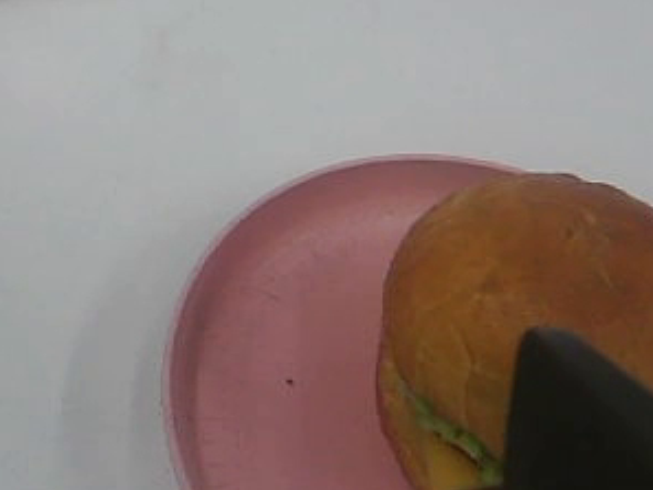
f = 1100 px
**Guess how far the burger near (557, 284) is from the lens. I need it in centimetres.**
31.9 centimetres, roughly.

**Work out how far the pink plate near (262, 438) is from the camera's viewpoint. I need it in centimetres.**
Its depth is about 38.7 centimetres.

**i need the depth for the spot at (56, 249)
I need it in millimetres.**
I'd say 433 millimetres.

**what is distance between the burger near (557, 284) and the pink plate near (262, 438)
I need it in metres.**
I'd say 0.122 metres.

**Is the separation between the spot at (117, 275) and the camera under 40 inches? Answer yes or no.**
yes

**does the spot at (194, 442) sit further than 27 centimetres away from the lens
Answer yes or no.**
yes

